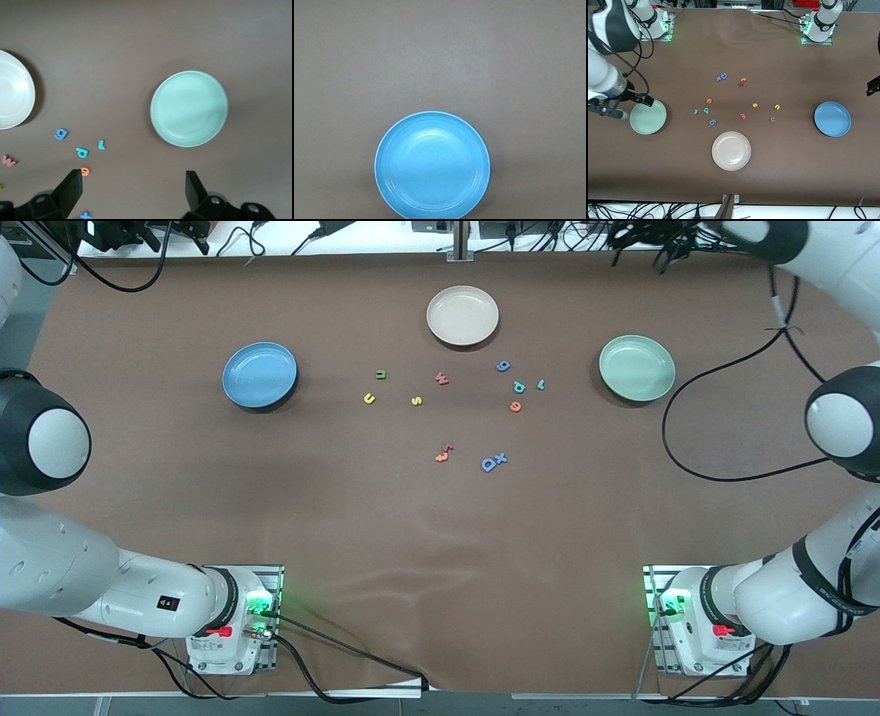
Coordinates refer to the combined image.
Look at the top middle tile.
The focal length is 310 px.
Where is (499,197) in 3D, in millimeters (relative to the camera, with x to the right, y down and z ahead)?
(107, 158, 550)

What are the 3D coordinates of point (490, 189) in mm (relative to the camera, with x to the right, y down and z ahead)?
(90, 143, 550)

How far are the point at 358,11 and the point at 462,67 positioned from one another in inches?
8.00

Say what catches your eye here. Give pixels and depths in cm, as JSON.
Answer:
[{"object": "blue plate", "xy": [432, 167], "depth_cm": 54.7}]

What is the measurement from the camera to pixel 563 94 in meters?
0.55

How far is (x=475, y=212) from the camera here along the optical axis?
0.55 meters

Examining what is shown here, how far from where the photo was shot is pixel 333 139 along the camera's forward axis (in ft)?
1.82

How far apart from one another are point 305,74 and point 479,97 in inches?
12.09

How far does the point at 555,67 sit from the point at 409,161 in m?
0.30

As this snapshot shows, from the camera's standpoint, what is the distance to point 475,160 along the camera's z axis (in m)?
0.54

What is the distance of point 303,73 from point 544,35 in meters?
0.42

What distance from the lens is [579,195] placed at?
0.55 m

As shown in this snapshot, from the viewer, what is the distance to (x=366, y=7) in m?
0.56

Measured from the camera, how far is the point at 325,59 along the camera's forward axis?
0.56 meters

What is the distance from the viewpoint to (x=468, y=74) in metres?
0.55
